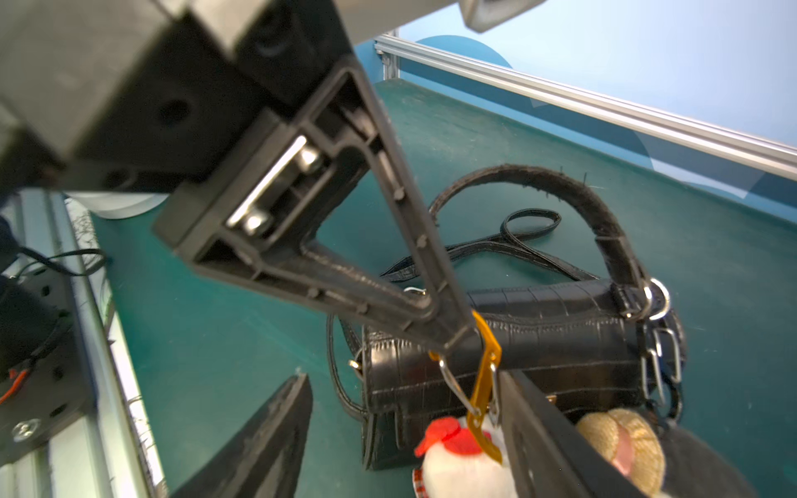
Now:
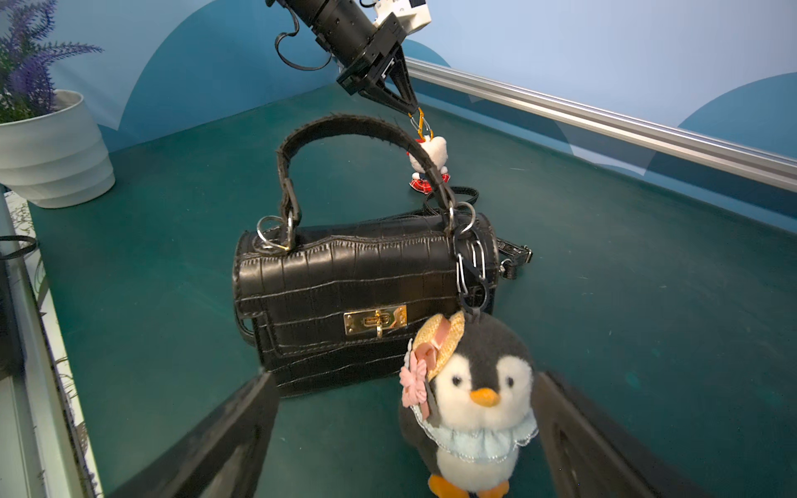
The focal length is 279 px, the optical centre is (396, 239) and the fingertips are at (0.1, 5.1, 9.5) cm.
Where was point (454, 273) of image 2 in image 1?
[632, 367]
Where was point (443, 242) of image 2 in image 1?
[616, 325]
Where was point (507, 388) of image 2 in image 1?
out of view
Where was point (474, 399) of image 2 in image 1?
out of view
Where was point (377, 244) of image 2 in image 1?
[535, 327]
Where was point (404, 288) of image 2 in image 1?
[560, 378]
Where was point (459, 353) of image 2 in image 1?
[668, 493]
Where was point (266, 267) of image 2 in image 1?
[404, 354]
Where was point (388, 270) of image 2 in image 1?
[547, 358]
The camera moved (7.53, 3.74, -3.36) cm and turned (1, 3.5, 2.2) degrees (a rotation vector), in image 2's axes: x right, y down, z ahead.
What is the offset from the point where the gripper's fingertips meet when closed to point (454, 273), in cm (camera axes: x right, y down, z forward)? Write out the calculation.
Match in image 1: (632, 367)
Lens distortion: small
Without the rotation = (632, 367) rotated by (-1, -3.5, -2.2) degrees = (610, 358)
Shift in x = 610 - 454 = 156 px
Pixels from centre = 610 - 396 = 214 px
Depth = (focal length · move right - pixels from centre · move ahead) / shift = (279 · 7.53 - 214 · (-3.36)) / 156 = (2100.87 - (-719.04)) / 156 = 2819.91 / 156 = 18.1 cm
Right of the camera ≈ 3.8 cm
Down from the camera ≈ 2.0 cm
Offset = (right, down, depth) - fingertips = (3.8, 2.0, 18.1) - (0.1, 5.1, 9.5) = (3.7, -3.1, 8.6) cm
Would closing now pinch that exact spot? no
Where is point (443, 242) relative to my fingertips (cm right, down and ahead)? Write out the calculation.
Match in image 1: (616, 325)
Lens distortion: small
Without the rotation = (616, 325) rotated by (-1, -3.5, -2.2) degrees = (594, 319)
Shift in x = 594 - 443 = 151 px
Pixels from centre = 594 - 396 = 198 px
Depth = (focal length · move right - pixels from centre · move ahead) / shift = (279 · 7.53 - 198 · (-3.36)) / 151 = (2100.87 - (-665.28)) / 151 = 2766.15 / 151 = 18.3 cm
Right of the camera = (x - centre x) · depth / focal length = (443 - 396) · 18.3 / 279 = 3.1 cm
Down from the camera = (y - centre y) · depth / focal length = (242 - 239) · 18.3 / 279 = 0.2 cm
Offset = (right, down, depth) - fingertips = (3.1, 0.2, 18.3) - (0.1, 5.1, 9.5) = (3.0, -4.9, 8.8) cm
Would closing now pinch that exact spot? no
